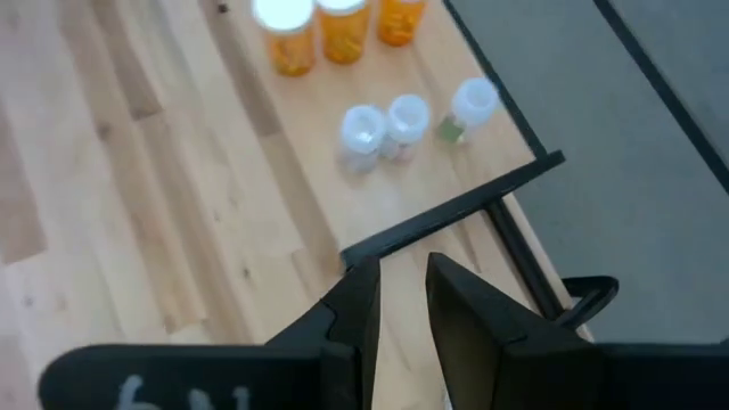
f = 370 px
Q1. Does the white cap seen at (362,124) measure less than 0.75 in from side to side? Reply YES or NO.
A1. NO

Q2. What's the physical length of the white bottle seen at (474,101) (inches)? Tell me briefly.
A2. 2.4 in or so.

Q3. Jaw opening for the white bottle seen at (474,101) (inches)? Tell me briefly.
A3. Probably around 1.2 in.

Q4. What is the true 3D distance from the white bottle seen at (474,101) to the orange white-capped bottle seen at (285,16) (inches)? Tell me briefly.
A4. It's about 6.1 in.

